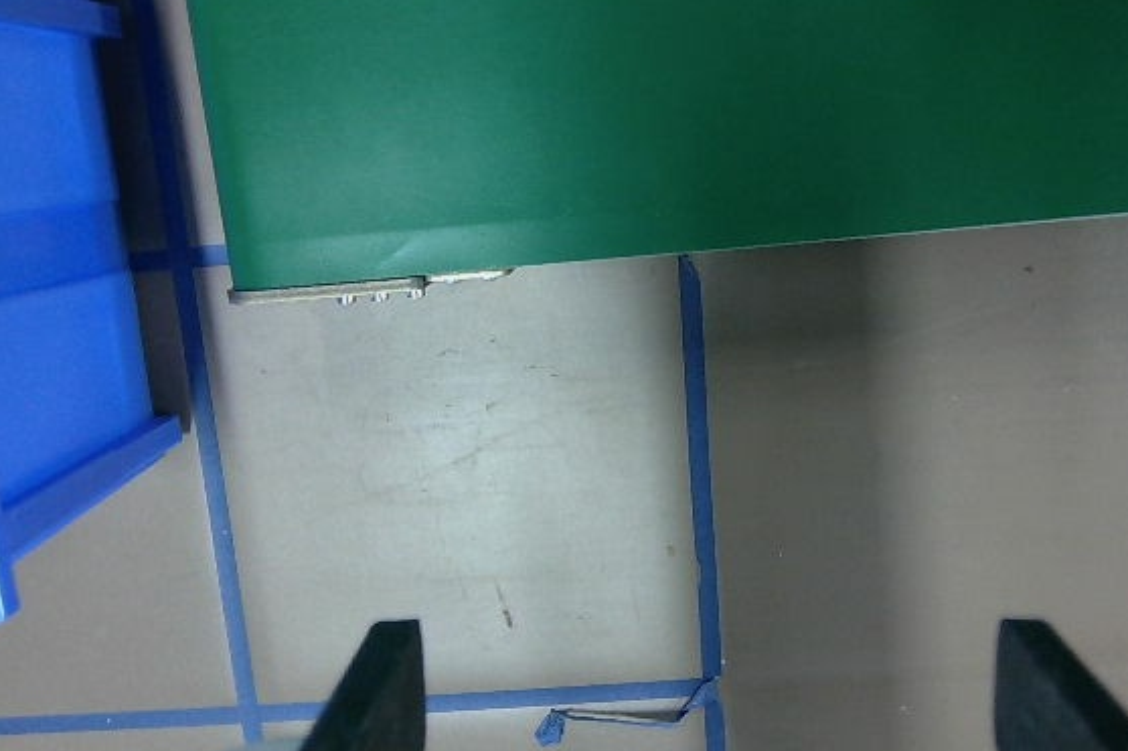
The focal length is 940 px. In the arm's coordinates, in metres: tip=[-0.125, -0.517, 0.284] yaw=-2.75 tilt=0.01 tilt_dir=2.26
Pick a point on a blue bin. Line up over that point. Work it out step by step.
Blue bin: at (75, 428)
Going straight down, the gripper lands at: (673, 345)
Offset right in the image ≈ -0.248 m
Offset up in the image ≈ -0.017 m
Image right, in the arm's axes = (cos(yaw), sin(yaw)) = (cos(-2.75), sin(-2.75)) = (-0.924, -0.382)
Image up, in the arm's axes = (-sin(yaw), cos(yaw)) = (0.382, -0.924)
Move = offset right × image right + offset up × image up = -0.248 × (-0.924, -0.382) + (-0.017) × (0.382, -0.924) = (0.223, 0.110) m
Target = tip + move = (-0.125, -0.517) + (0.223, 0.110) = (0.098, -0.407) m
Length of the move = √(0.223² + 0.110²) = 0.249 m
Lined up before moving (within 0.02 m)? 0.249 ≥ 0.02, so no
